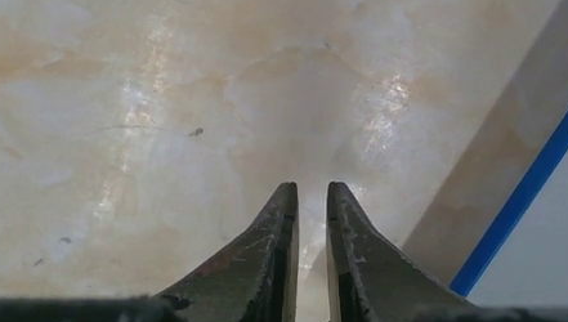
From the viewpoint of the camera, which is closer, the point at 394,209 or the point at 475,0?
the point at 475,0

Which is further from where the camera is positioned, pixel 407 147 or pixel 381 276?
pixel 407 147

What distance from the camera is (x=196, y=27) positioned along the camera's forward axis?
0.156 meters

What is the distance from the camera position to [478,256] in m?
0.156

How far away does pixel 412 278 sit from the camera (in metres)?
0.082

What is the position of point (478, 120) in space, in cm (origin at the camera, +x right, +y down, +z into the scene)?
(6.0, -1.2, 16.7)

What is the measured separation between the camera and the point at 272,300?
89 millimetres

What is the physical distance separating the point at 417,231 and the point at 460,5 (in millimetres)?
73

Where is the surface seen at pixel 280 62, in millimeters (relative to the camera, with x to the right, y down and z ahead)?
(-1, -29, 160)

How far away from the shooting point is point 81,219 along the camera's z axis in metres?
0.178

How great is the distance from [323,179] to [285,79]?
0.111 ft

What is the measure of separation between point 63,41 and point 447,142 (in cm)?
11.6

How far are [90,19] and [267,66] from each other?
5.0 centimetres

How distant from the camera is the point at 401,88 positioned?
16.3cm

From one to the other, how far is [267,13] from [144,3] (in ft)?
0.111

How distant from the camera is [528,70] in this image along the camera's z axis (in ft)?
0.529

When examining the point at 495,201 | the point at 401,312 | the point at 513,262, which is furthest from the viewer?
the point at 495,201

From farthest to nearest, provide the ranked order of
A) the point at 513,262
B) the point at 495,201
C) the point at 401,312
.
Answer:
the point at 495,201
the point at 513,262
the point at 401,312

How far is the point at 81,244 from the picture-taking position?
18.1 centimetres

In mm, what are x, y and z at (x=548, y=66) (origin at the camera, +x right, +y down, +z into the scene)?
(80, -29, 161)

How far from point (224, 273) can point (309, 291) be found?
106 millimetres

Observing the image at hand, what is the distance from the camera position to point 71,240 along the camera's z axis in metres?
0.180

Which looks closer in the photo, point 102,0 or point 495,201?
point 102,0
